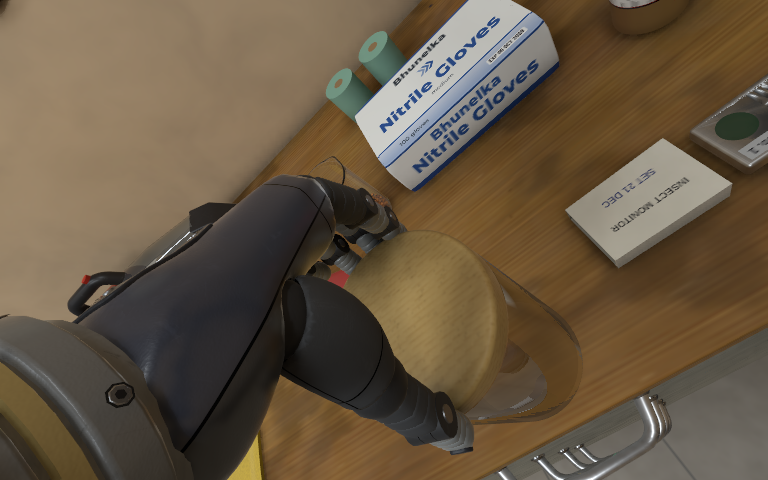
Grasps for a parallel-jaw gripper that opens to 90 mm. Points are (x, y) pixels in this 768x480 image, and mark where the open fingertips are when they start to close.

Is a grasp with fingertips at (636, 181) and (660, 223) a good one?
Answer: No

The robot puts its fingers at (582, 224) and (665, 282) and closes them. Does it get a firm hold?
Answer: No

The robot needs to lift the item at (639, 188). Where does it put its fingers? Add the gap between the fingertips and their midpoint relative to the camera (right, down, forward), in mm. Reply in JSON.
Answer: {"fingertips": [[604, 176], [684, 242]], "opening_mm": 83, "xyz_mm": [211, -28, 302]}

